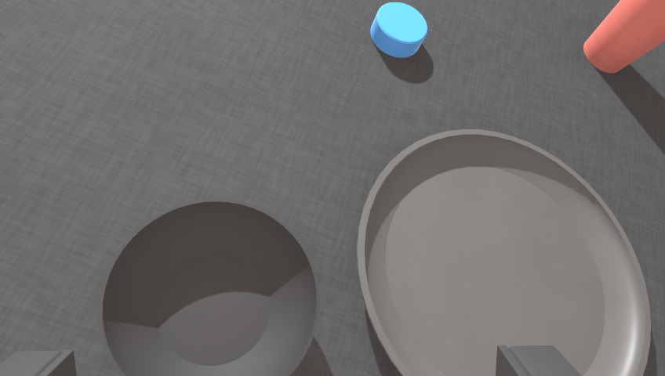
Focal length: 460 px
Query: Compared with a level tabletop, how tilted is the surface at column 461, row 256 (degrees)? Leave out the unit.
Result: 0
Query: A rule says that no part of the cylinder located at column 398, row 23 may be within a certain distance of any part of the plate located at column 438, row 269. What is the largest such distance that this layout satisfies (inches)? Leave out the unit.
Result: 3.5
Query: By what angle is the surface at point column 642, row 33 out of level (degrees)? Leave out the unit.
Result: 84
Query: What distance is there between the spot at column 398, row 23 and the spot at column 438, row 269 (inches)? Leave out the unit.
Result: 8.5
